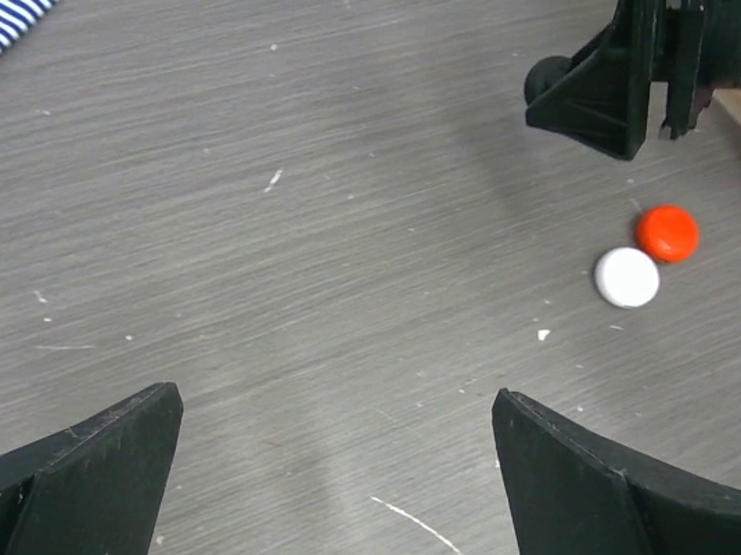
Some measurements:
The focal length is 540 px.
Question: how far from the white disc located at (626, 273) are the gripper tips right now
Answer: 14.3 inches

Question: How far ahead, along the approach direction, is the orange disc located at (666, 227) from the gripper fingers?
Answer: 10.5 inches

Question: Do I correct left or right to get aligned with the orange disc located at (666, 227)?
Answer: Right

